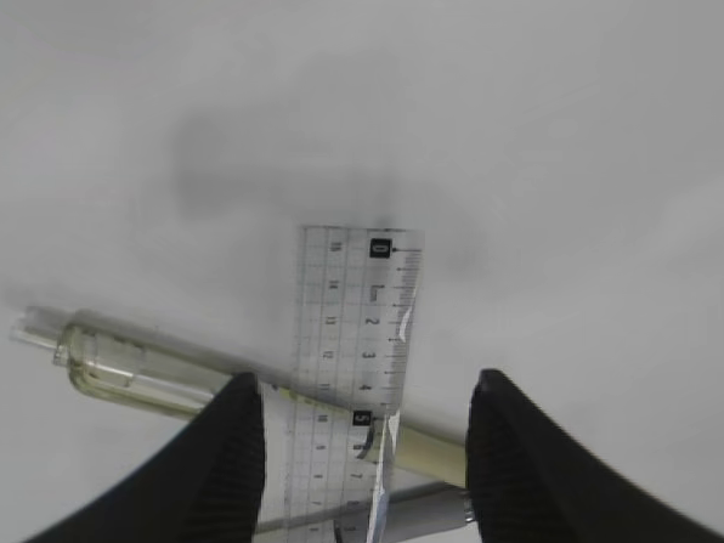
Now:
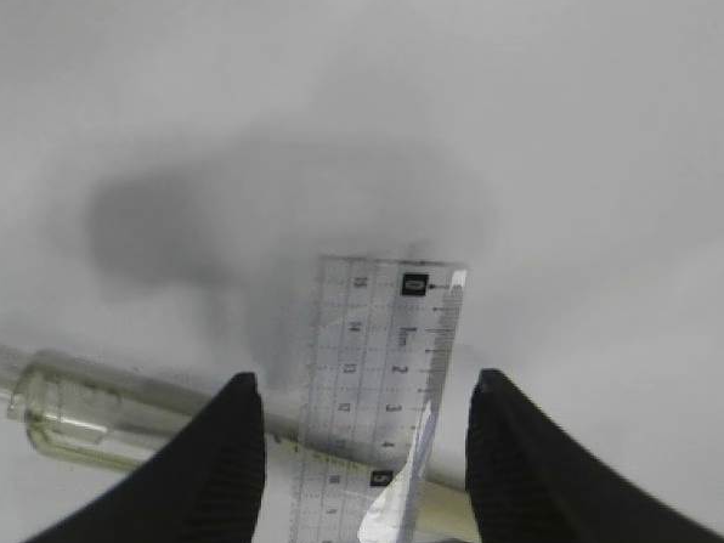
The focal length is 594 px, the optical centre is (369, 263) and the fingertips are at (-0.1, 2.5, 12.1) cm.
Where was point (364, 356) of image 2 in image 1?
[342, 310]
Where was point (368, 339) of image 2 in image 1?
[345, 295]
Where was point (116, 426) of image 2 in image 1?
[141, 373]
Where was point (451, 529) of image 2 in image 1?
[425, 466]
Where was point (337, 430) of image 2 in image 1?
[322, 375]
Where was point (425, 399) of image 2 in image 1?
[395, 347]
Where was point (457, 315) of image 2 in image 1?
[417, 274]
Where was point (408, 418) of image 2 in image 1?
[382, 364]
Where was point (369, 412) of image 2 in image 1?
[349, 358]
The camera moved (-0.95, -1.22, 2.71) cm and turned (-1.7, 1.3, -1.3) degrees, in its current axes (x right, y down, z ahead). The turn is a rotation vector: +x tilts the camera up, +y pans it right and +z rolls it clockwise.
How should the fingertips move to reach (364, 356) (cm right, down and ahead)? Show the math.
In image 1: (342, 310)
Lens distortion: small
Corrected for the turn = (342, 310) rotated by (1.7, -1.3, 1.3) degrees = (328, 292)
Disparity in y = 292 - 356 = -64 px
Pixels from centre = 292 - 263 = 29 px
Depth = (focal length · move down - pixels from centre · move ahead) / disparity = (594 · (-1.22) - 29 · 2.71) / (-64) = (-724.68 - 78.59) / (-64) = -803.27 / (-64) = 12.6 cm
Right of the camera = (x - centre x) · depth / focal length = (364 - 369) · 12.6 / 594 = -0.1 cm
Down from the camera = (y - centre y) · depth / focal length = (356 - 263) · 12.6 / 594 = 2.0 cm
From the fingertips = (right, down, depth) - fingertips = (-0.1, 2.0, 12.6) - (-0.1, 2.5, 12.1) = (0.0, -0.5, 0.5) cm
Between the fingers? maybe
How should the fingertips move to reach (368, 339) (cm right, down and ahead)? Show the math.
In image 1: (345, 295)
Lens distortion: small
Corrected for the turn = (345, 295) rotated by (1.7, -1.3, 1.3) degrees = (331, 277)
Disparity in y = 277 - 339 = -62 px
Pixels from centre = 277 - 263 = 14 px
Depth = (focal length · move down - pixels from centre · move ahead) / disparity = (594 · (-1.22) - 14 · 2.71) / (-62) = (-724.68 - 37.94) / (-62) = -762.62 / (-62) = 12.3 cm
Right of the camera = (x - centre x) · depth / focal length = (368 - 369) · 12.3 / 594 = 0.0 cm
Down from the camera = (y - centre y) · depth / focal length = (339 - 263) · 12.3 / 594 = 1.6 cm
From the fingertips = (right, down, depth) - fingertips = (0.0, 1.6, 12.3) - (-0.1, 2.5, 12.1) = (0.1, -0.9, 0.2) cm
Between the fingers? maybe
